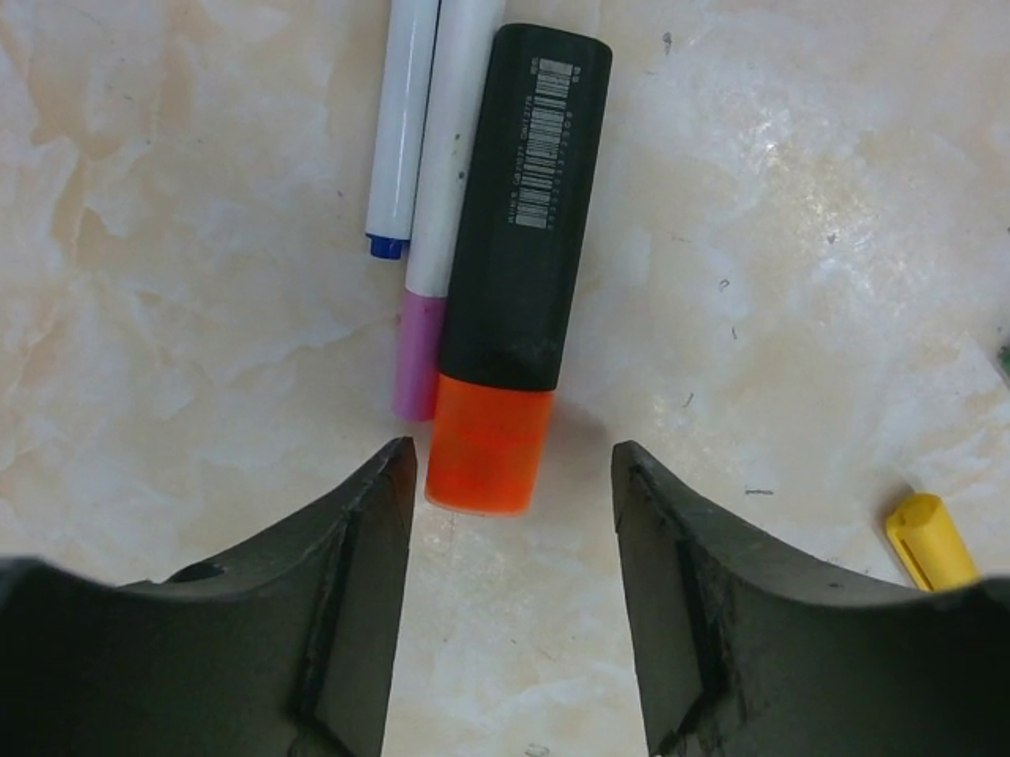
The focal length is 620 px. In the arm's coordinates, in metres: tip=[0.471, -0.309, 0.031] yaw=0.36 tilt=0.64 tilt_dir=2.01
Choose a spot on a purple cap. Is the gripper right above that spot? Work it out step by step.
Purple cap: pixel (422, 311)
Spot straight below the gripper: (517, 458)
Gap right in the picture ≈ -0.021 m
Gap up in the picture ≈ 0.036 m
Picture right, in the arm's axes = (cos(yaw), sin(yaw)) = (cos(0.36), sin(0.36)) = (0.936, 0.352)
Picture up, in the arm's axes = (-sin(yaw), cos(yaw)) = (-0.352, 0.936)
Move = gap right × picture right + gap up × picture up = -0.021 × (0.936, 0.352) + 0.036 × (-0.352, 0.936) = (-0.032, 0.026) m
Goal = tip + move = (0.471, -0.309) + (-0.032, 0.026) = (0.439, -0.283) m
Length of the move = √((-0.032)² + 0.026²) = 0.041 m
Lined up (within 0.02 m)? 0.041 ≥ 0.02, so no
